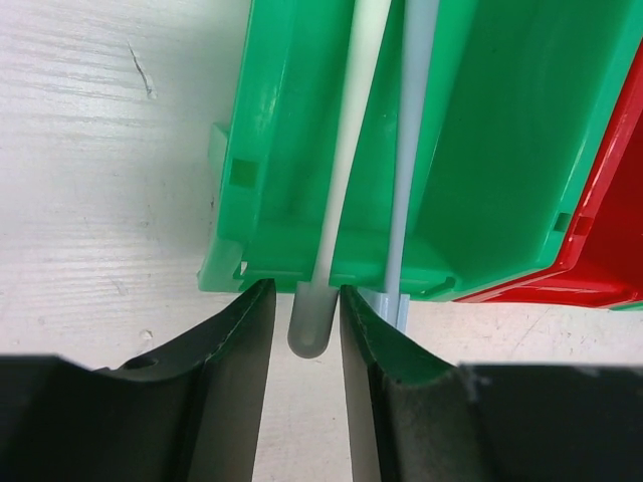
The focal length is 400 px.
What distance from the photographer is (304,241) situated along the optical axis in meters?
0.165

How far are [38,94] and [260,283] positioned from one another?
108 millimetres

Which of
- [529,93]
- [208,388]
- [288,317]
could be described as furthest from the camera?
[288,317]

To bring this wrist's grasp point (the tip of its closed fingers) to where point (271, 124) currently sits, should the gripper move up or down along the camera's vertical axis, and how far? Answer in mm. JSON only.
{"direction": "up", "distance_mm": 47}

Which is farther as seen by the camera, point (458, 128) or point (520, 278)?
point (458, 128)

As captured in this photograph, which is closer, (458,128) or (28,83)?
(28,83)

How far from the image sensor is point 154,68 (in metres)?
0.152

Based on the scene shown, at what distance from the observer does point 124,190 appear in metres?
0.164

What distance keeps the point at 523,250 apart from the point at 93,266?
176mm

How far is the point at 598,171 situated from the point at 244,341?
5.13 inches

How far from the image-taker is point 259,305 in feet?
0.384

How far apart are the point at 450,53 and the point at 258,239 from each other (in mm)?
126

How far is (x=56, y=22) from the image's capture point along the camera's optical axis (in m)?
0.139

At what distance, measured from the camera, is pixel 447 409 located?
0.033 metres

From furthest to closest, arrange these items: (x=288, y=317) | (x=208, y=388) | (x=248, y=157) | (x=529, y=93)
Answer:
(x=288, y=317), (x=529, y=93), (x=248, y=157), (x=208, y=388)

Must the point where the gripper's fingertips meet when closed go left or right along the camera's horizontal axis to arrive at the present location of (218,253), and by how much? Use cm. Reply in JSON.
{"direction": "left", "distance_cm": 2.5}

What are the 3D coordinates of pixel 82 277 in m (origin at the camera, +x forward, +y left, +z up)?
(0.171, 0.103, -0.014)

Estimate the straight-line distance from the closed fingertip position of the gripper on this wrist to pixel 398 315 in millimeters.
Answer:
40

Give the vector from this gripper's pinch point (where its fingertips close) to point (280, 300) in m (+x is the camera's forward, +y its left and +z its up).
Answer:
(0.055, 0.015, -0.011)

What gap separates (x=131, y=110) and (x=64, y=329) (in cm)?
10.2

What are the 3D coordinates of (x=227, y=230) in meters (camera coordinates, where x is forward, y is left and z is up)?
(0.105, 0.024, 0.004)

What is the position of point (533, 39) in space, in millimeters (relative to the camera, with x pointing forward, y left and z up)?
(149, -82, 79)

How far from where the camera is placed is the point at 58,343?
17.7 centimetres

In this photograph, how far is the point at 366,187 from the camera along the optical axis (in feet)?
0.634

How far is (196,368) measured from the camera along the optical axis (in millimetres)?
69

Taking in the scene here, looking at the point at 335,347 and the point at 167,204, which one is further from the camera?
the point at 335,347

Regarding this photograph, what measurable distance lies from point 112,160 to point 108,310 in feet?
0.225
